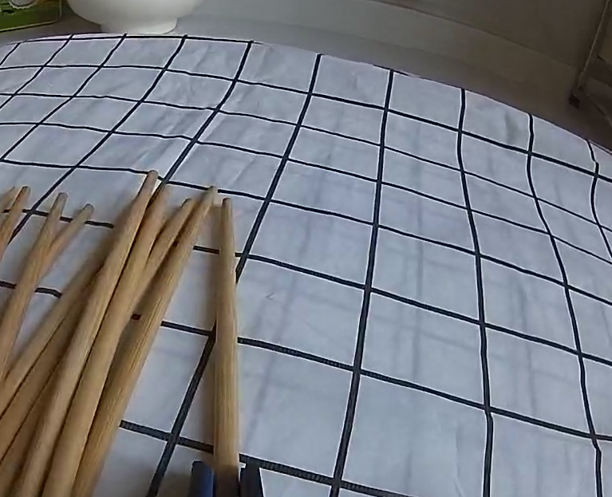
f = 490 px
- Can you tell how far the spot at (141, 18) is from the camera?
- approx. 36.3 cm
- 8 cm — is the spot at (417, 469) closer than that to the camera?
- no
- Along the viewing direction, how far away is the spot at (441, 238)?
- approx. 21.4 cm
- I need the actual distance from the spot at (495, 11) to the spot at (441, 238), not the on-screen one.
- approx. 35.8 cm
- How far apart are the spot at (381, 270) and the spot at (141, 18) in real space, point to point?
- approx. 31.0 cm
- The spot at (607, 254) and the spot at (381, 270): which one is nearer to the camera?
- the spot at (381, 270)
